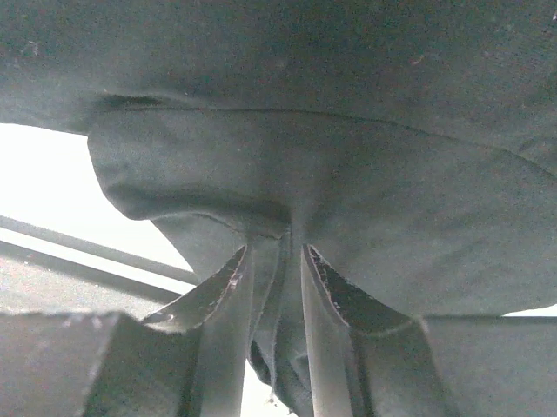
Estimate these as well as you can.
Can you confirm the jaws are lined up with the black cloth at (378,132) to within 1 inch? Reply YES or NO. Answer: NO.
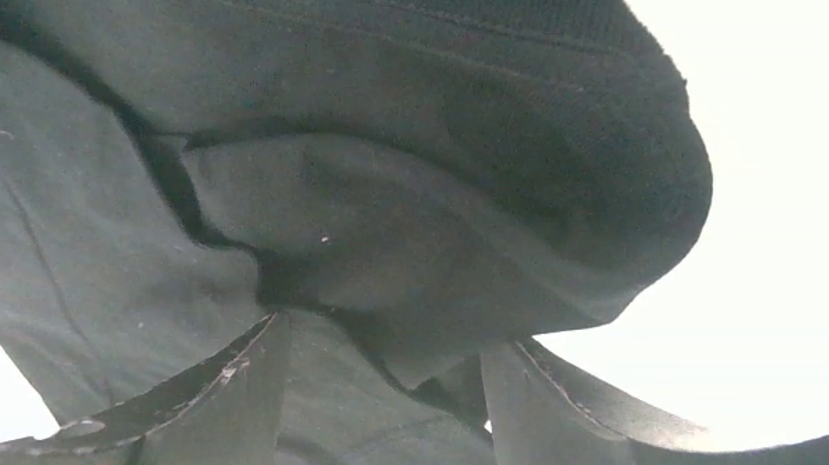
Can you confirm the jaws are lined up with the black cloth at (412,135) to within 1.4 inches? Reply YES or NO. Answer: NO.
